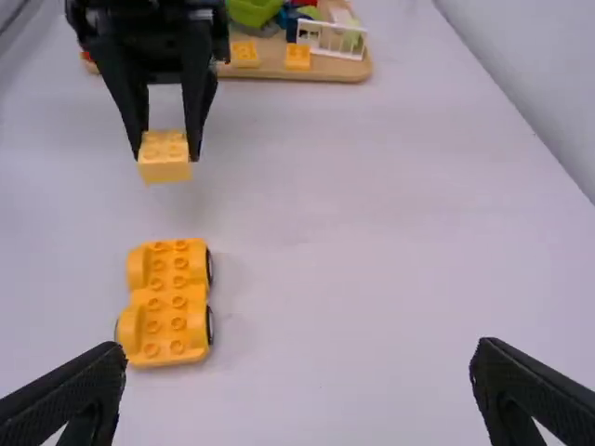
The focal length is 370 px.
How far is the yellow block located at (x=164, y=327) laterally from where the fingertips are?

Probably 9.1 cm left.

How far does the hand need to go straight ahead to be even with the yellow block located at (x=164, y=327)?

Approximately 11.9 cm.

